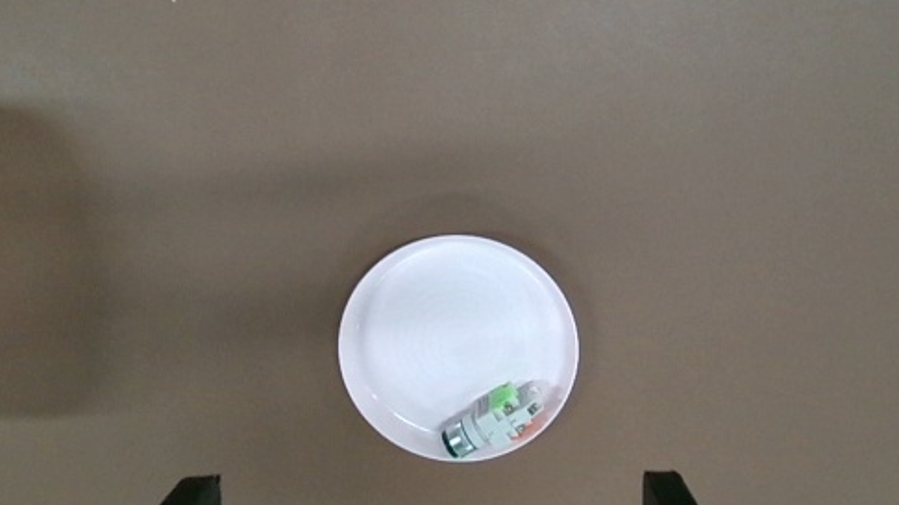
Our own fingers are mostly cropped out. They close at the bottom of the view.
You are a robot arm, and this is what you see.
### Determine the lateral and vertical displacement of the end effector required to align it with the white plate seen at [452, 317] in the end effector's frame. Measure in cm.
left by 0.7 centimetres / down by 5.7 centimetres

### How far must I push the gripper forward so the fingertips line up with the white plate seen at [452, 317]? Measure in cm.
39.4 centimetres

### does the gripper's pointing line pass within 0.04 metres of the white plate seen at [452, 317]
nope

